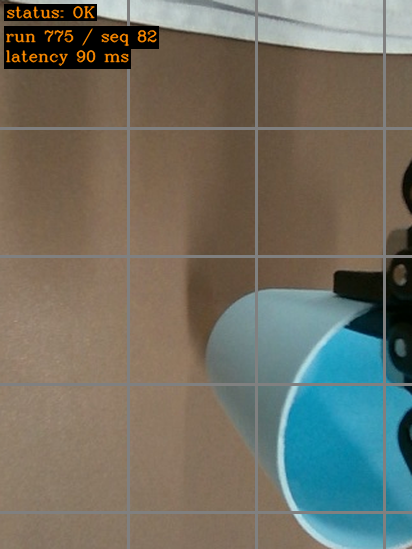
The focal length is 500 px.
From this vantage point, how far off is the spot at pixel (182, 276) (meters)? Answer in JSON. {"value_m": 0.231}
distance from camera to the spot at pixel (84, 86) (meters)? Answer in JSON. {"value_m": 0.207}
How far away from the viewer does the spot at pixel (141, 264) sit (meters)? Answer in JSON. {"value_m": 0.225}
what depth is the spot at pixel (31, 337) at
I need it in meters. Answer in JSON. {"value_m": 0.214}
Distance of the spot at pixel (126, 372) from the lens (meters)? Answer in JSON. {"value_m": 0.229}
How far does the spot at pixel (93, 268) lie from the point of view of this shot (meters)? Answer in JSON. {"value_m": 0.218}
